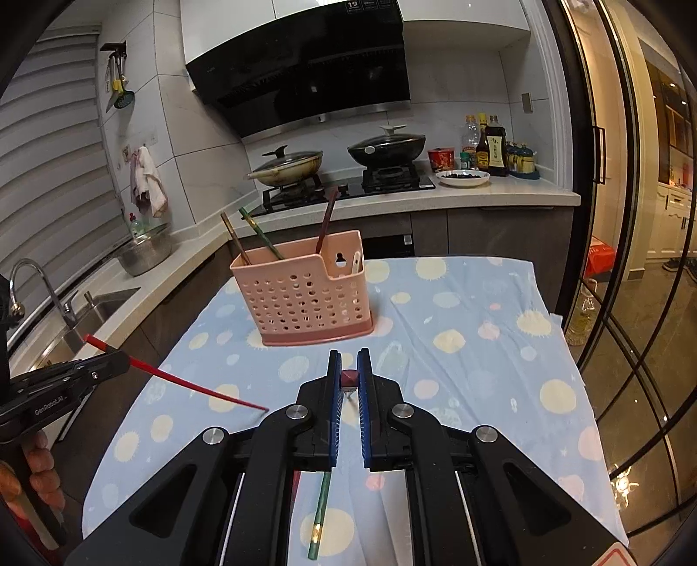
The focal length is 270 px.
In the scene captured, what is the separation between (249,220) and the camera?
1.218 feet

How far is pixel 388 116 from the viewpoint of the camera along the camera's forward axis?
1.116 m

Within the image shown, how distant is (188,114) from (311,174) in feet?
2.095

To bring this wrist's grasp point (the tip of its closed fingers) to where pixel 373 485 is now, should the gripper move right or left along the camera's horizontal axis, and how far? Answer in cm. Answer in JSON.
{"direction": "right", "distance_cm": 2.2}

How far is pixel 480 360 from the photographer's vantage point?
31.9 centimetres

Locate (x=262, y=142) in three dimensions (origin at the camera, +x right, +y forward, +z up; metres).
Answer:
(-0.475, 1.252, 0.821)

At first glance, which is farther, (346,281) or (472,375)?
(346,281)

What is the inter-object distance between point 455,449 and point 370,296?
428 millimetres

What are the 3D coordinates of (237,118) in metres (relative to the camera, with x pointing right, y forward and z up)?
(-0.566, 1.065, 0.877)

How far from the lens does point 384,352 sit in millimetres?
369

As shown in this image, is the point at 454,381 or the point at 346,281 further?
the point at 346,281

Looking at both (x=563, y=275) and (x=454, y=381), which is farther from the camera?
(x=563, y=275)

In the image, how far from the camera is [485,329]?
0.363m

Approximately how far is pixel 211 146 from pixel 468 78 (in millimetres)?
1288

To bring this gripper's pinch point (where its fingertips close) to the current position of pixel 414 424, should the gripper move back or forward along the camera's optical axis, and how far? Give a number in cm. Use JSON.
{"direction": "back", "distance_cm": 6.3}

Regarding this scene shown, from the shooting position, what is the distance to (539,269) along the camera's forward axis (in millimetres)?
841

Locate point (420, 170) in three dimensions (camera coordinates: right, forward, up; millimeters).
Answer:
(328, 1141, 572)

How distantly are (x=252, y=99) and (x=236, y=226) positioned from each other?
658mm

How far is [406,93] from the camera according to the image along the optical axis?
3.151ft

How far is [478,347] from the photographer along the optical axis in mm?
339

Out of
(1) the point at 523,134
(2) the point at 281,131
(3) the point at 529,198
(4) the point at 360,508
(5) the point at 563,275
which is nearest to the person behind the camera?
(4) the point at 360,508

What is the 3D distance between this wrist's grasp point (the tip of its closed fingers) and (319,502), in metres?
0.188

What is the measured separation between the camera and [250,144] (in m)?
1.262

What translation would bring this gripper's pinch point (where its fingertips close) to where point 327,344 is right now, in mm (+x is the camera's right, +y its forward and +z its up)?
(-35, 275, -41)

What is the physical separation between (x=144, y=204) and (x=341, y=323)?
42.55 inches

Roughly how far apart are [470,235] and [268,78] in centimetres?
101.5

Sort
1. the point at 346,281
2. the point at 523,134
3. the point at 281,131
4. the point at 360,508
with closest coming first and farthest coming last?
the point at 360,508, the point at 346,281, the point at 523,134, the point at 281,131
